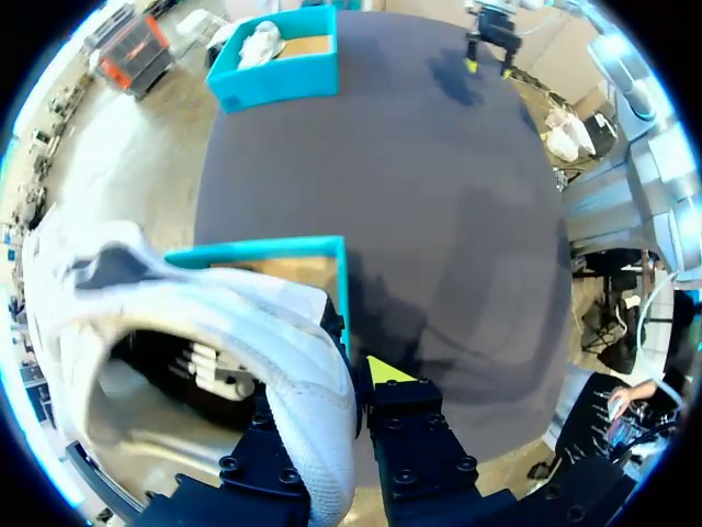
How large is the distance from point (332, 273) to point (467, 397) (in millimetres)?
409

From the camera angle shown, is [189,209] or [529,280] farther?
[189,209]

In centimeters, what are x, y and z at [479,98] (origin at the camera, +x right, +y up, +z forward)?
(38.7, 50.4, 46.6)

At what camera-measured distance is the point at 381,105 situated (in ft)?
1.50

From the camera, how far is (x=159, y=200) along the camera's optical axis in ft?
4.10

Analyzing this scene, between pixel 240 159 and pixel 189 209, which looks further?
pixel 189 209

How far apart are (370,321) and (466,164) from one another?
412 millimetres

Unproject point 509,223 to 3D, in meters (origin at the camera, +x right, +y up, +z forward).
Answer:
(0.373, 0.105, 0.440)

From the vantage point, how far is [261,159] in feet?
1.46

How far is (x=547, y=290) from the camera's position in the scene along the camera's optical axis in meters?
0.43

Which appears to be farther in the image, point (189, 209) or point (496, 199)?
point (189, 209)

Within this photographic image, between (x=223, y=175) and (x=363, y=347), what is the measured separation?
0.48 meters

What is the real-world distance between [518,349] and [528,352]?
0.04 metres

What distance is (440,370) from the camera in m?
0.42

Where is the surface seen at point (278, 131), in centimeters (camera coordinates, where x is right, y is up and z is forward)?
(-16.5, 31.7, 45.1)

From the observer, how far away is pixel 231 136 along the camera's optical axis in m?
0.45

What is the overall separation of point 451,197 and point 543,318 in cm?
39.3

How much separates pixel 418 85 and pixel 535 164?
0.40 metres

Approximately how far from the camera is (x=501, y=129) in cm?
45.9

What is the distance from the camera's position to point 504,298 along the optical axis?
429 mm

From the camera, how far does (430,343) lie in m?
0.42
